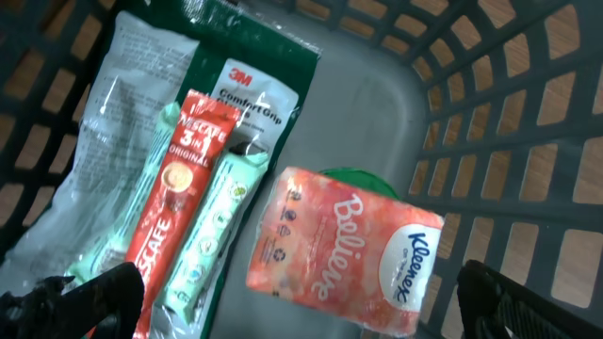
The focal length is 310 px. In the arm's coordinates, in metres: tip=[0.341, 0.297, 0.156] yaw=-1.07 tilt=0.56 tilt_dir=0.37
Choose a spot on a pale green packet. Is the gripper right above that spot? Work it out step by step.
Pale green packet: pixel (241, 169)
Where the gripper would land: (294, 262)
Error right in the image ≈ -0.029 m
Error up in the image ≈ 0.042 m
Image right, in the arm's axes = (cos(yaw), sin(yaw)) = (cos(-1.07), sin(-1.07)) = (0.480, -0.877)
Image up, in the arm's axes = (-sin(yaw), cos(yaw)) = (0.877, 0.480)
Move = error right * image right + error up * image up = -0.029 * (0.480, -0.877) + 0.042 * (0.877, 0.480) = (0.023, 0.046) m
Goal = tip + move = (0.341, 0.297) + (0.023, 0.046) = (0.364, 0.343) m
Distance to move = sqrt(0.023^2 + 0.046^2) = 0.051 m
Lined up (within 0.02 m)? 0.051 >= 0.02, so no
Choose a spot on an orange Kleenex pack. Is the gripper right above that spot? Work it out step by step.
Orange Kleenex pack: pixel (344, 255)
Where the gripper would land: (294, 262)
Error right in the image ≈ 0.021 m
Error up in the image ≈ 0.002 m
Image right, in the arm's axes = (cos(yaw), sin(yaw)) = (cos(-1.07), sin(-1.07)) = (0.480, -0.877)
Image up, in the arm's axes = (-sin(yaw), cos(yaw)) = (0.877, 0.480)
Move = error right * image right + error up * image up = 0.021 * (0.480, -0.877) + 0.002 * (0.877, 0.480) = (0.012, -0.017) m
Goal = tip + move = (0.341, 0.297) + (0.012, -0.017) = (0.353, 0.280) m
Distance to move = sqrt(0.012^2 + (-0.017)^2) = 0.021 m
Lined up (within 0.02 m)? 0.021 >= 0.02, so no
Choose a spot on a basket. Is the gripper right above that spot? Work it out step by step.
Basket: pixel (497, 59)
Where the gripper would land: (294, 262)
Error right in the image ≈ 0.114 m
Error up in the image ≈ 0.104 m
Image right, in the arm's axes = (cos(yaw), sin(yaw)) = (cos(-1.07), sin(-1.07)) = (0.480, -0.877)
Image up, in the arm's axes = (-sin(yaw), cos(yaw)) = (0.877, 0.480)
Move = error right * image right + error up * image up = 0.114 * (0.480, -0.877) + 0.104 * (0.877, 0.480) = (0.146, -0.050) m
Goal = tip + move = (0.341, 0.297) + (0.146, -0.050) = (0.487, 0.247) m
Distance to move = sqrt(0.146^2 + (-0.050)^2) = 0.154 m
Lined up (within 0.02 m)? 0.154 >= 0.02, so no
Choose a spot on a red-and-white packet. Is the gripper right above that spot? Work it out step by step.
Red-and-white packet: pixel (208, 117)
Where the gripper would land: (294, 262)
Error right in the image ≈ -0.047 m
Error up in the image ≈ 0.072 m
Image right, in the arm's axes = (cos(yaw), sin(yaw)) = (cos(-1.07), sin(-1.07)) = (0.480, -0.877)
Image up, in the arm's axes = (-sin(yaw), cos(yaw)) = (0.877, 0.480)
Move = error right * image right + error up * image up = -0.047 * (0.480, -0.877) + 0.072 * (0.877, 0.480) = (0.041, 0.076) m
Goal = tip + move = (0.341, 0.297) + (0.041, 0.076) = (0.382, 0.373) m
Distance to move = sqrt(0.041^2 + 0.076^2) = 0.086 m
Lined up (within 0.02 m)? 0.086 >= 0.02, so no
